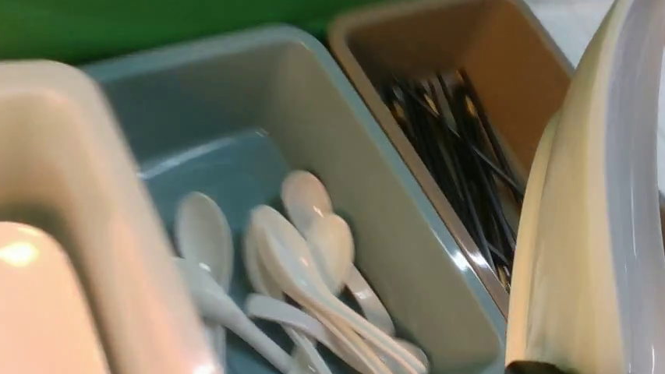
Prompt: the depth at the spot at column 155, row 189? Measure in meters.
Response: 0.534 meters

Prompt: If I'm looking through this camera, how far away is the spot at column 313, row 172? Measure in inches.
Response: 22.6 inches

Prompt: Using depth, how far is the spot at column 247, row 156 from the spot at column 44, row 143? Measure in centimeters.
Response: 21.3 centimeters

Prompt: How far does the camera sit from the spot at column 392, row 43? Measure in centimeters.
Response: 62.2 centimeters

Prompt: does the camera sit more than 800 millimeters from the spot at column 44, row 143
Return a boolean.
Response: false

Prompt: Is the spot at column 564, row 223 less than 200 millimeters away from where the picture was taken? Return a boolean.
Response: true

